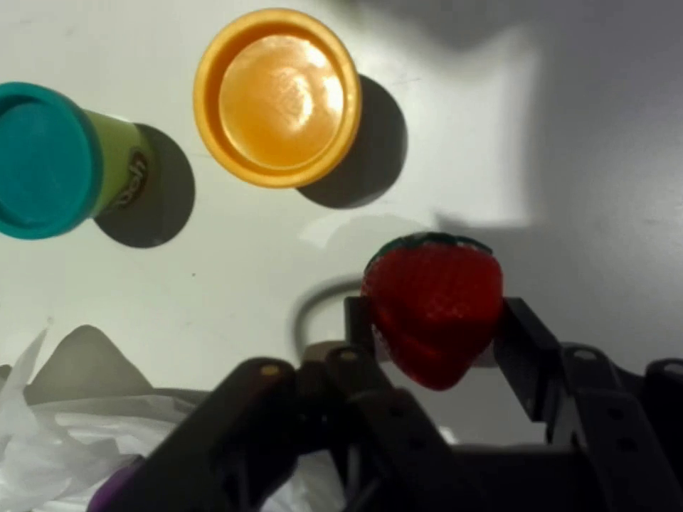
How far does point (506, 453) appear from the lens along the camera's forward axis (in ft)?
0.32

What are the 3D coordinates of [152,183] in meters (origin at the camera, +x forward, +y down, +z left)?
(0.221, -0.031, 0.080)

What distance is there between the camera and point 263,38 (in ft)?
0.50

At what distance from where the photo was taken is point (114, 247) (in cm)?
23.0

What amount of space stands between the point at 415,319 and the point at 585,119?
10.1cm

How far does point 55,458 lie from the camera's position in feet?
0.62

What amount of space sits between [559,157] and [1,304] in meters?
0.25

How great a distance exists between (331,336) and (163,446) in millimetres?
128

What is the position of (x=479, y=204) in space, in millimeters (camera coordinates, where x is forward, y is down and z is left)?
(199, -20, -52)

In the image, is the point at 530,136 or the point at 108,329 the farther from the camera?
the point at 108,329

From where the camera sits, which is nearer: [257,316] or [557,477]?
[557,477]

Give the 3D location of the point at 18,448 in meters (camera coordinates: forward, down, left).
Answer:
(0.190, 0.070, 0.118)

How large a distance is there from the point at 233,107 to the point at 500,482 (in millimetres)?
124

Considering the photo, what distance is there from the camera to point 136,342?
0.24 m

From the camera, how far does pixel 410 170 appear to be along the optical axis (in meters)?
0.20

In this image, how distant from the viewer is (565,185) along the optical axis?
192mm

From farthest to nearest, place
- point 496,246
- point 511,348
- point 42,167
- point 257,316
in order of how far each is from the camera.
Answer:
point 257,316 > point 496,246 > point 42,167 > point 511,348

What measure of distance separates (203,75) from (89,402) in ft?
0.43

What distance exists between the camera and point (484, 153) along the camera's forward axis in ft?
0.64

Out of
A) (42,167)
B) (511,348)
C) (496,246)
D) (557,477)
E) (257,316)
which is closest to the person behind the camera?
(557,477)

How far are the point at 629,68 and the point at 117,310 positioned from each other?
226 mm

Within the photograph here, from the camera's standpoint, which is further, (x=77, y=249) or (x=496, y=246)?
(x=77, y=249)

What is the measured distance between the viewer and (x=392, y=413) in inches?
3.79
